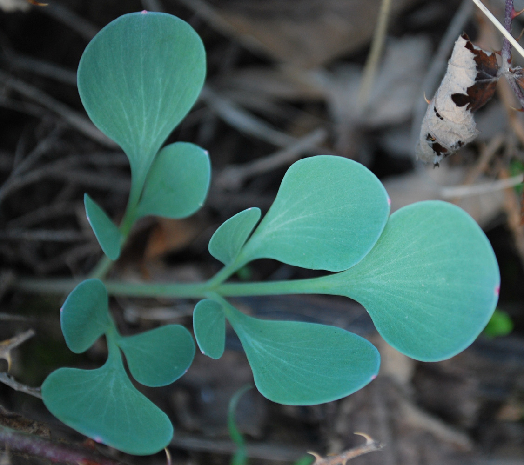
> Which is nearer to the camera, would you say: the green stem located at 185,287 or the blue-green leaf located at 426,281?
the blue-green leaf
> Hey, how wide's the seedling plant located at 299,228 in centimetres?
~5.8 cm
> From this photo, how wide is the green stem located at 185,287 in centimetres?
~0.2 cm
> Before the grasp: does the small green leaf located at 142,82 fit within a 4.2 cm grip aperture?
yes
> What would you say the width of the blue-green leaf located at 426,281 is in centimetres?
~2.0 cm
